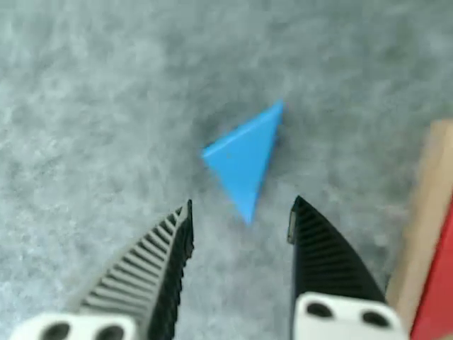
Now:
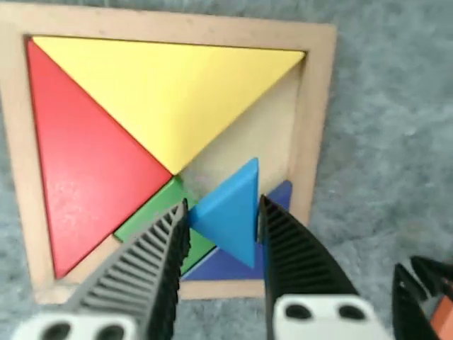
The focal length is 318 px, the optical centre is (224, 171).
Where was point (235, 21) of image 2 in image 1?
out of view
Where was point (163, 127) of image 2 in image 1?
out of view
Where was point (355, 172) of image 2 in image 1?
out of view
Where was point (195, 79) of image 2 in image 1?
out of view
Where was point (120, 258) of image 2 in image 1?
on the gripper
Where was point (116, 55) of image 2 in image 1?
out of view
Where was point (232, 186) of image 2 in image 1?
moved
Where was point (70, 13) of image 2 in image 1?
out of view
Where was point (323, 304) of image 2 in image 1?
on the gripper
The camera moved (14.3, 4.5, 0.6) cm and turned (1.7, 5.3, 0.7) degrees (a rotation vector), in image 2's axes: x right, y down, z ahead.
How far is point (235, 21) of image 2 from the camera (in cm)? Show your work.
In image 1: out of view, so can't triangulate
Depth ≈ 12.7 cm
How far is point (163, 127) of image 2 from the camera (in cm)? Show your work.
In image 1: out of view, so can't triangulate
Depth ≈ 13.4 cm
